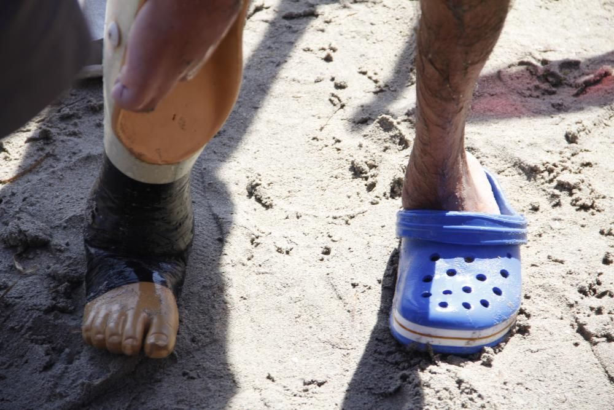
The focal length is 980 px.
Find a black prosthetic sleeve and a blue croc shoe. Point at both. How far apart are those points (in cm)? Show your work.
Black prosthetic sleeve: at (137, 232), depth ≈ 91.8 cm
Blue croc shoe: at (457, 278), depth ≈ 90.4 cm
Difference across the image ≈ 30.2 cm
Depth difference = 91.8 - 90.4 = 1.4 cm
Distance = √(difference across the image² + depth difference²) = √(30.2² + 1.4²) = 30.2 cm
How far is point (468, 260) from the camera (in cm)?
91.7
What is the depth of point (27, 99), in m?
0.71
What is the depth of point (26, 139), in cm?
111.8
